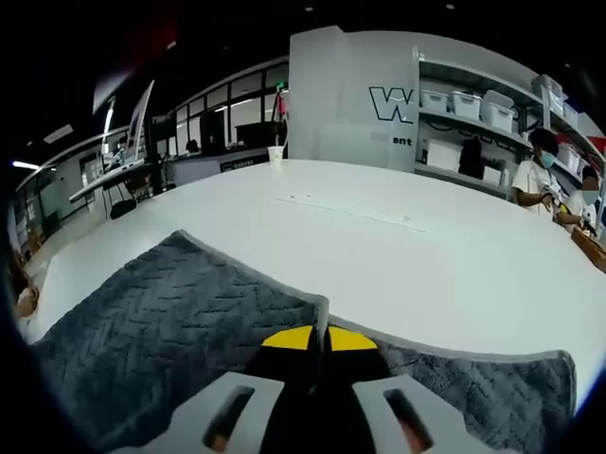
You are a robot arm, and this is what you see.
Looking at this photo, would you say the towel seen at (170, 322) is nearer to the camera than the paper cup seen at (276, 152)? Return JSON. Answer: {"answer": true}
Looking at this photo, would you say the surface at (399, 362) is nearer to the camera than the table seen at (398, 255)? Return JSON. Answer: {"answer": true}
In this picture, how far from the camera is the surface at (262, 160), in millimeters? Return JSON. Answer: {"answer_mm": 2397}
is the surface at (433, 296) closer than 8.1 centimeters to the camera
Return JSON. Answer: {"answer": false}
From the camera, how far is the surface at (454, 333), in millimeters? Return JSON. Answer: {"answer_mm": 116}
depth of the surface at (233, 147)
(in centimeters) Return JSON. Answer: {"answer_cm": 241.5}
